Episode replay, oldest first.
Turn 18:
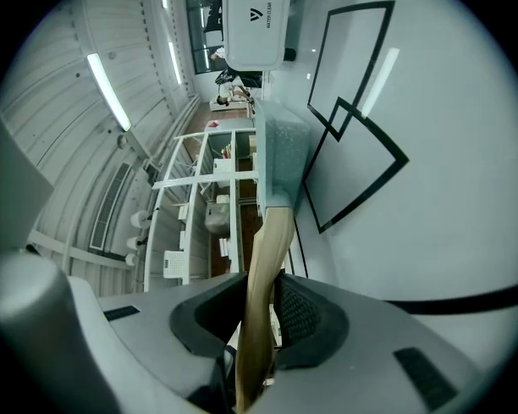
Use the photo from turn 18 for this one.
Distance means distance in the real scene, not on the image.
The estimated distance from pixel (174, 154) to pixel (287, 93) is 192 cm.
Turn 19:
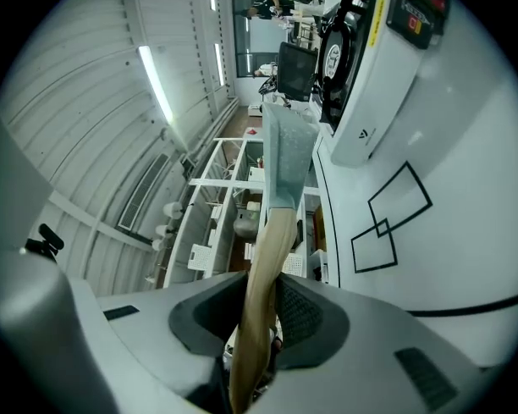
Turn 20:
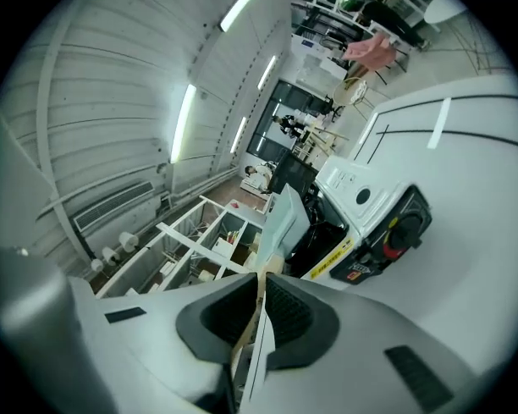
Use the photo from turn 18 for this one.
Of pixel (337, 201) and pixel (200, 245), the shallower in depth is pixel (337, 201).
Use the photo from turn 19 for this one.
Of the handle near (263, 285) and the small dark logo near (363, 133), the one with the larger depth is the small dark logo.
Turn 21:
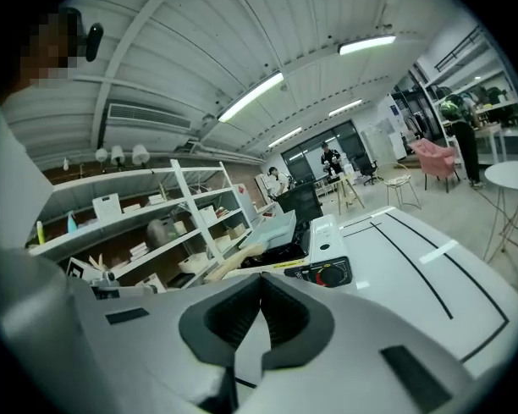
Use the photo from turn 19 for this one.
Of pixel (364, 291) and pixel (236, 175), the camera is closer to pixel (364, 291).
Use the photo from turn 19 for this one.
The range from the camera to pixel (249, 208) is 151 cm.
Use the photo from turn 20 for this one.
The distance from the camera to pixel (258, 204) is 423 cm.
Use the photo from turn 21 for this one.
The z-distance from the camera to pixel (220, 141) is 307 cm.
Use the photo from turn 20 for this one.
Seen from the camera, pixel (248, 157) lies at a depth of 445 cm.
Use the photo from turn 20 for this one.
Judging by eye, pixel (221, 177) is 407 cm from the camera.
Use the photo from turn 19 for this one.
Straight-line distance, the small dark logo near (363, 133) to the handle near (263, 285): 20 cm.
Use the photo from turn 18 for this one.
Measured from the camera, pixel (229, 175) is 134 cm away.
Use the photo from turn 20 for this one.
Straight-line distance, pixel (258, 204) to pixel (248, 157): 175 cm.
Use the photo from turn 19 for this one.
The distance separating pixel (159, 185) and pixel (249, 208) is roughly 142 cm.
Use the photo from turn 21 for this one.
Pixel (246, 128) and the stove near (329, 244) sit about 348 cm from each other.
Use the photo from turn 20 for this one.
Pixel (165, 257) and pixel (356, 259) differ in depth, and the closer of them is pixel (356, 259).
